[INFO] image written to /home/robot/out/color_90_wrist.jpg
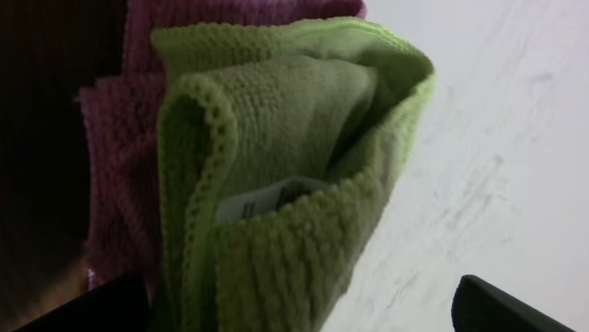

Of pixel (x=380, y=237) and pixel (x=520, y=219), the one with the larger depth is pixel (x=380, y=237).
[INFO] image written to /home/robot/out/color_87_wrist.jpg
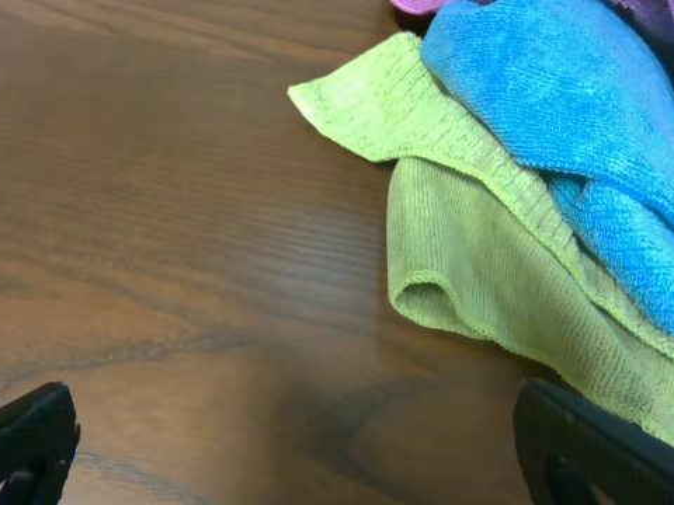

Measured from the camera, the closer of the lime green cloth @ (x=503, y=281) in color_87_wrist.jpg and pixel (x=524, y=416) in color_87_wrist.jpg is pixel (x=524, y=416) in color_87_wrist.jpg.
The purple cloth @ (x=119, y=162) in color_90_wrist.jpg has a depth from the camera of 9.4 centimetres.
